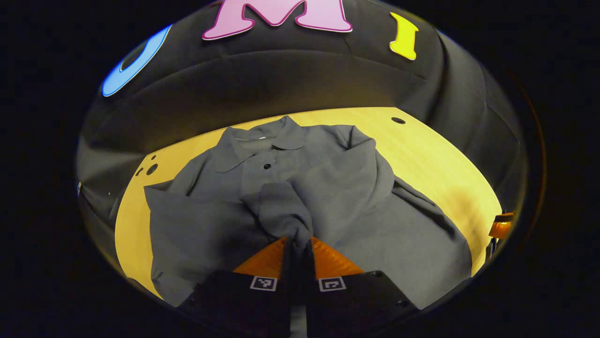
The distance between the lens and the grey collared shirt at pixel (290,188) is 20.8 cm.
When the spot at pixel (398,101) and the spot at pixel (199,96) are compared by distance to the camera, the closer is the spot at pixel (199,96).
Between the grey collared shirt at pixel (290,188) and the spot at pixel (263,77), the distance is 32.4 cm.
From the look of it, the spot at pixel (399,105) is 47.9 cm from the camera.
Measured from the camera, the spot at pixel (306,159) sits behind the spot at pixel (226,266) by 16.4 cm.
The distance from the camera to the spot at pixel (226,165) is 29.0 cm.
The camera depth at the spot at pixel (263,77) is 30.4 cm.
